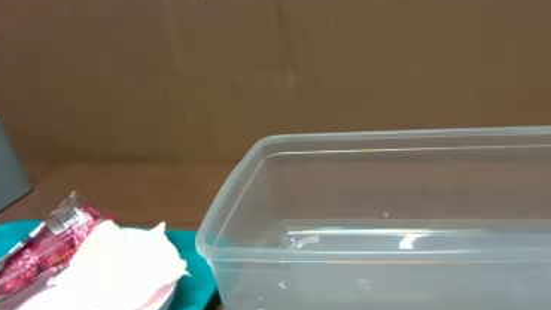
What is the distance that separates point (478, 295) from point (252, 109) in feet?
1.413

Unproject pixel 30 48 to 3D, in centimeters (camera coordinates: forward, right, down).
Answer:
(69.4, -32.4, -14.1)

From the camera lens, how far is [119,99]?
0.691 meters

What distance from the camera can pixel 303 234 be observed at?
1.508 feet

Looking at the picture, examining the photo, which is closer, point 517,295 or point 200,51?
point 517,295

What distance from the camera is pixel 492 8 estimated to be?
0.514 m

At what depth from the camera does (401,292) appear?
10.66 inches

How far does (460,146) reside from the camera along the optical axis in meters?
0.406

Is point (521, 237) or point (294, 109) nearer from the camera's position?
point (521, 237)

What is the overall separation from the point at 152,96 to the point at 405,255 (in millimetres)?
500

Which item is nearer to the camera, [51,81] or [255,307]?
[255,307]

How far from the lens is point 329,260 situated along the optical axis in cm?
26.5

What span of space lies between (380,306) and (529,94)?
38.6 cm

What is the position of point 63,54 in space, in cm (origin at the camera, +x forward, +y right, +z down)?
(68.5, -27.9, -13.3)

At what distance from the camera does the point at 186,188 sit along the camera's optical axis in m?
0.623

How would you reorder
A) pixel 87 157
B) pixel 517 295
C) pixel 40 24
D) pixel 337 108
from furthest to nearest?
pixel 87 157 > pixel 40 24 > pixel 337 108 > pixel 517 295

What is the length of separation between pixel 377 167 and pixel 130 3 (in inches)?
15.24

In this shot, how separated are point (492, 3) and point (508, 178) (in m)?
0.216

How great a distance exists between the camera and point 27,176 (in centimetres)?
67.5

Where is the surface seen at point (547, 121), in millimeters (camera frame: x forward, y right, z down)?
(547, 327, -41)

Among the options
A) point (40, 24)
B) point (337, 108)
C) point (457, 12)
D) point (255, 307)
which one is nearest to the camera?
point (255, 307)

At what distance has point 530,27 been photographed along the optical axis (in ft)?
1.674

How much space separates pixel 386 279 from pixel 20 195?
1.803ft
